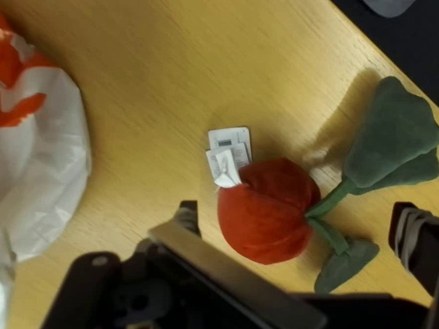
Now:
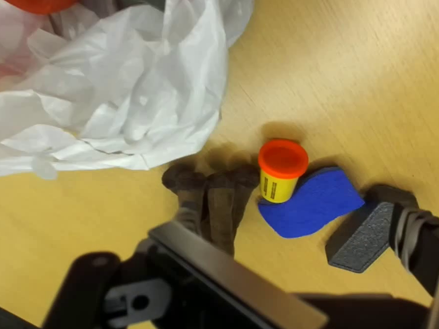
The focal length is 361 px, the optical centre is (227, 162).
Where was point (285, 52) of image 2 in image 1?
[171, 191]
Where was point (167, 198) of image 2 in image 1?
out of view
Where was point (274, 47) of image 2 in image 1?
[159, 189]
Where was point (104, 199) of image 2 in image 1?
out of view
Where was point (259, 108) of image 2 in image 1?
hidden
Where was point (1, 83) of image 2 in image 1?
out of view
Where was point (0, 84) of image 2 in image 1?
out of view
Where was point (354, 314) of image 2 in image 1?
on the gripper
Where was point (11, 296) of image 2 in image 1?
out of view
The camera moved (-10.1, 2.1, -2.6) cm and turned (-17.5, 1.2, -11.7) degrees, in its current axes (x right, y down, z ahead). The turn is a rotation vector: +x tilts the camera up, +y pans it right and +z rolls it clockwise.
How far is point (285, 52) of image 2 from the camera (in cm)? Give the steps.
In image 1: (171, 191)
Lens distortion: small
Without the rotation = (171, 191) rotated by (17.5, -1.2, 11.7) degrees = (168, 67)
Shift in x = 168 − 285 = -117 px
Pixels from centre = 168 − 227 = -59 px
Depth = (focal length × move right − pixels from centre × move ahead) / shift = (361 × (-10.1) − (-59) × (-2.6)) / (-117) = (-3646.1 − 153.4) / (-117) = -3799.5 / (-117) = 32.5 cm
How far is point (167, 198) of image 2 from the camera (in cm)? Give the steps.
In image 1: out of view, so can't triangulate
Depth by eye ≈ 46.0 cm
